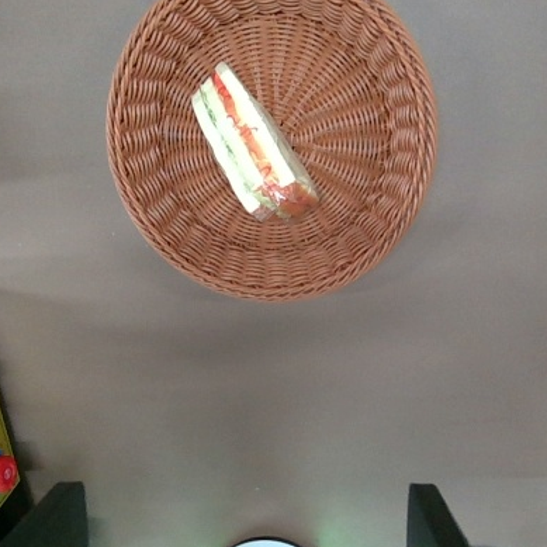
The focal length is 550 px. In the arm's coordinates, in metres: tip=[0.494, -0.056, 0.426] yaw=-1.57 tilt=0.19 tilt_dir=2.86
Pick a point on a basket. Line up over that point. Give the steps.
Basket: pixel (311, 41)
Where the gripper would land: (298, 229)
Offset right in the image: about 0.013 m
Offset up in the image: about 0.172 m
Image right, in the arm's axes = (cos(yaw), sin(yaw)) = (cos(-1.57), sin(-1.57)) = (0.001, -1.000)
Image up, in the arm's axes = (-sin(yaw), cos(yaw)) = (1.000, 0.001)
Move = offset right * image right + offset up * image up = 0.013 * (0.001, -1.000) + 0.172 * (1.000, 0.001) = (0.172, -0.013) m
New position = tip + move = (0.494, -0.056) + (0.172, -0.013) = (0.666, -0.069) m
Distance to move = sqrt(0.172^2 + (-0.013)^2) = 0.172 m
Lined up already (within 0.02 m)? 0.172 >= 0.02, so no
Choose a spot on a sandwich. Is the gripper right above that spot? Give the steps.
Sandwich: pixel (267, 176)
Where the gripper would land: (298, 229)
Offset right in the image: about -0.020 m
Offset up in the image: about 0.063 m
Image right, in the arm's axes = (cos(yaw), sin(yaw)) = (cos(-1.57), sin(-1.57)) = (0.001, -1.000)
Image up, in the arm's axes = (-sin(yaw), cos(yaw)) = (1.000, 0.001)
Move = offset right * image right + offset up * image up = -0.020 * (0.001, -1.000) + 0.063 * (1.000, 0.001) = (0.063, 0.020) m
New position = tip + move = (0.494, -0.056) + (0.063, 0.020) = (0.557, -0.036) m
Distance to move = sqrt(0.063^2 + 0.020^2) = 0.066 m
Lined up (within 0.02 m)? 0.066 >= 0.02, so no
